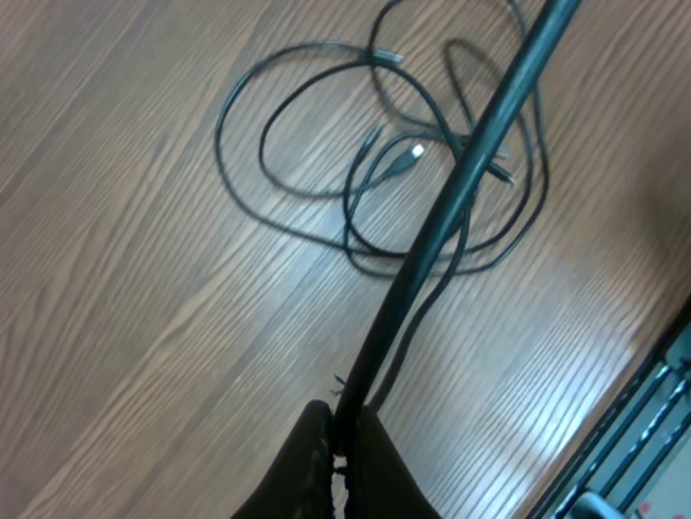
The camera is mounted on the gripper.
Input: Estimate how far pixel <687, 124> lies from pixel <62, 342> in the physical scene. (in inches) No need to be exact. Write numbers in words.
Output: twenty-five inches
Input: What is the depth value of pixel <62, 342> in inches? No need to be exact. Write numbers in words.
Output: seventeen inches
Input: Along the viewing direction, how far away is pixel <662, 100> in inches? No need to be exact. Write numbers in words.
Output: seventeen inches
